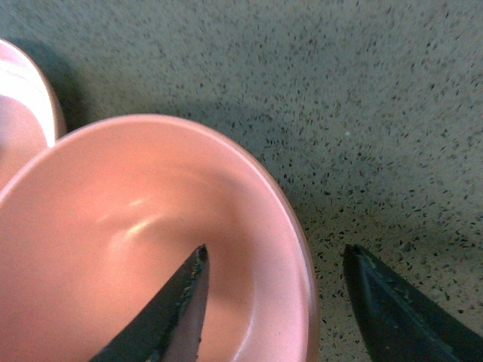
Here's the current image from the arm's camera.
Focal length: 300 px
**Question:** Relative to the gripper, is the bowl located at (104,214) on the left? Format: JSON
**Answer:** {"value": true}

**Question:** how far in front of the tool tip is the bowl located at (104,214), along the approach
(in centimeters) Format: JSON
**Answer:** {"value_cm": 5.1}

